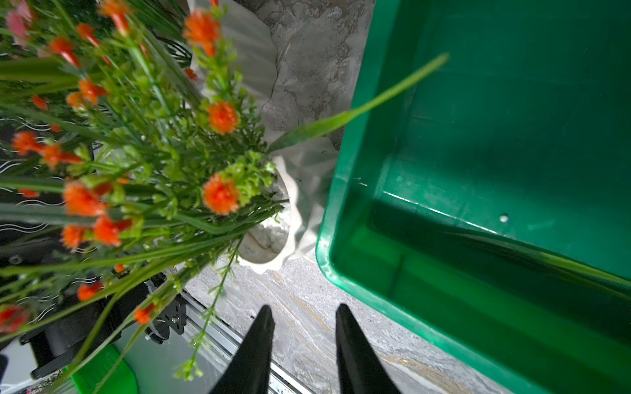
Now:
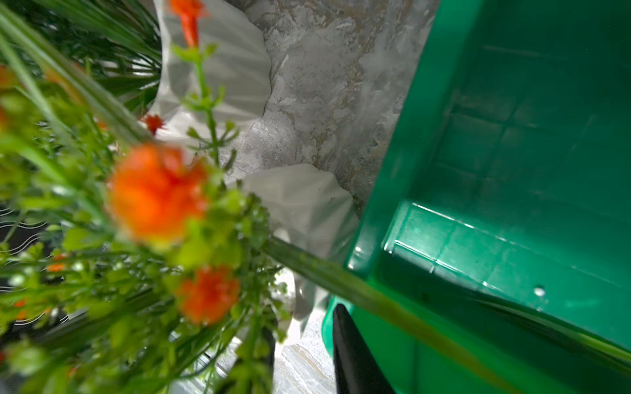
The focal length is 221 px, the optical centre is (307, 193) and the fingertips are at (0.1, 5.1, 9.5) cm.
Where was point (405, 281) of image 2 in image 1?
[393, 225]
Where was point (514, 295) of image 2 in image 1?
[483, 225]
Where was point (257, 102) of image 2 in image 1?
[266, 84]
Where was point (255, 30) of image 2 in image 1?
[263, 26]
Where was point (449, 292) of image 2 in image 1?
[428, 229]
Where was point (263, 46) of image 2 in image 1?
[270, 38]
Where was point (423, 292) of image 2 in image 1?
[406, 231]
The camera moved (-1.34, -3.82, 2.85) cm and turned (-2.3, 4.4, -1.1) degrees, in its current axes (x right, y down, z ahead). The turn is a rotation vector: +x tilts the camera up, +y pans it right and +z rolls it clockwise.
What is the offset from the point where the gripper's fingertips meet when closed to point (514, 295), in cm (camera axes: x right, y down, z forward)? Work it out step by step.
In image 1: (483, 225)
Lens distortion: small
With the camera's turn undone = (483, 225) rotated by (2.3, -4.4, 1.1) degrees = (456, 217)
Disparity in y = 217 - 295 = -78 px
Pixels from centre = 217 - 193 = 24 px
Depth = (focal length · move down - pixels from centre · move ahead) / disparity = (221 · (-3.82) - 24 · 2.85) / (-78) = (-844.22 - 68.4) / (-78) = -912.62 / (-78) = 11.7 cm
Right of the camera ≈ 11.0 cm
Down from the camera ≈ 5.0 cm
From the fingertips = (right, down, depth) - fingertips = (11.0, 5.0, 11.7) - (0.1, 5.1, 9.5) = (10.9, -0.1, 2.2) cm
Between the fingers? no
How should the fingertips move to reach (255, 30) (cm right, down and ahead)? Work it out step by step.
In image 1: (263, 26)
Lens distortion: small, but non-square pixels can throw off triangulation
Depth ≈ 15.5 cm
Right of the camera ≈ -3.6 cm
Down from the camera ≈ -10.7 cm
From the fingertips = (right, down, depth) - fingertips = (-3.6, -10.7, 15.5) - (0.1, 5.1, 9.5) = (-3.7, -15.8, 6.0) cm
Between the fingers? no
